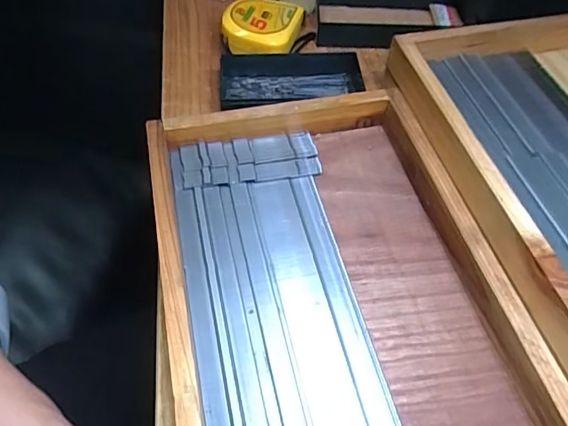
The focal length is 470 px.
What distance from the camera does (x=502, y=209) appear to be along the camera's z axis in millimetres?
277

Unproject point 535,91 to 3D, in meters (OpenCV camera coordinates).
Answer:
(0.192, -0.093, 0.367)

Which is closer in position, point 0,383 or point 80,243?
point 0,383

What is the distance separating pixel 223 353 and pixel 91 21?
0.752 m

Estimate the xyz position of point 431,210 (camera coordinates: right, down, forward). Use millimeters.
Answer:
(103, -2, 332)

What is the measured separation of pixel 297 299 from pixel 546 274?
0.454ft

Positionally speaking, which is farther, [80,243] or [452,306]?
[80,243]

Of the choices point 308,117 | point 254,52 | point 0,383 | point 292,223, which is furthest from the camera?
point 254,52

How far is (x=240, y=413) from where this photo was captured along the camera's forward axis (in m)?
0.254

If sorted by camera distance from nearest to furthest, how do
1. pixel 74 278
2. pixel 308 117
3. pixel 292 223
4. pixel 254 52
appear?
pixel 292 223 < pixel 308 117 < pixel 254 52 < pixel 74 278

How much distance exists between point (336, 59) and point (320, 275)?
209 mm

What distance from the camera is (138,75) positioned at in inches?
33.96

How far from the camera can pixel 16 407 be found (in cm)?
21.4

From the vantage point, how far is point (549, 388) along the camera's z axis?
24.6 cm

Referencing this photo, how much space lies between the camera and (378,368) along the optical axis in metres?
0.274

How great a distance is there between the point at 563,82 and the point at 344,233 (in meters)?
0.224

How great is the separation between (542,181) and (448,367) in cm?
13.9

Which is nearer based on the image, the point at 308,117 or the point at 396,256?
the point at 396,256

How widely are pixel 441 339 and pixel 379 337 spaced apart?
0.037 metres

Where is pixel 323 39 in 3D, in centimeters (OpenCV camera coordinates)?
(3.7, -16.7, 45.3)

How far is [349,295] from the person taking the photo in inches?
11.98

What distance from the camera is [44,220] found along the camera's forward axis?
776mm

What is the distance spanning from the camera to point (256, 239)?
32.3cm
